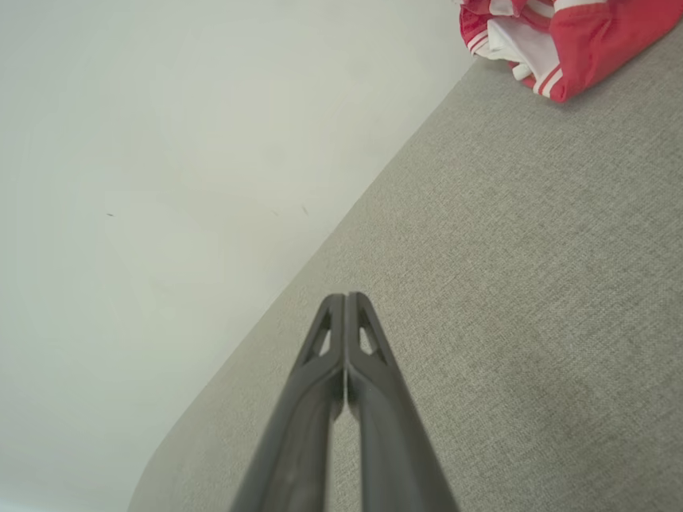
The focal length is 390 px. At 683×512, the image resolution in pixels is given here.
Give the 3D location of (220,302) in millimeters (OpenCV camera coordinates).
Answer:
(-219, 85, 709)

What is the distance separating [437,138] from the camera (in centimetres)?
41.8

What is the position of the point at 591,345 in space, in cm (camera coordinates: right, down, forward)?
(10.4, 3.7, 15.3)

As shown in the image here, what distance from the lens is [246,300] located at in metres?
0.710

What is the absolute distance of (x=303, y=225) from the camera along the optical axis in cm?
65.6

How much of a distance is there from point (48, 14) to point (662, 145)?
667 mm

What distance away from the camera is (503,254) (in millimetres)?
222

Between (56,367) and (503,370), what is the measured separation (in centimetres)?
86.8

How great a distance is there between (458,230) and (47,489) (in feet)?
3.839

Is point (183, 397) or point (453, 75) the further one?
point (183, 397)

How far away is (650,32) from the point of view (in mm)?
211

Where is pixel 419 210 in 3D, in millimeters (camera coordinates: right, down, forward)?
(69, -41, 348)

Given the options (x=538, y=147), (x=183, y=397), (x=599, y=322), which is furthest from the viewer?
(x=183, y=397)

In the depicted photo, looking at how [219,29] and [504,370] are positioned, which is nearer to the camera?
[504,370]

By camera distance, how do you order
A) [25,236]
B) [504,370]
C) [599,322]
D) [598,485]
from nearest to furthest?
[598,485]
[599,322]
[504,370]
[25,236]

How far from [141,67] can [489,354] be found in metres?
0.579

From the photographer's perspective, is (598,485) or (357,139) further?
(357,139)

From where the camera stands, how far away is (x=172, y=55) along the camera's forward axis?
0.546 metres

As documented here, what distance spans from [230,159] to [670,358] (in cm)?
58.4

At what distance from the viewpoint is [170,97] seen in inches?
22.27

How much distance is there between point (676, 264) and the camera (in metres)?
0.145

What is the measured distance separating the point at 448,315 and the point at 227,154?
0.478 metres

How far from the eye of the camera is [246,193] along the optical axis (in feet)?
2.063
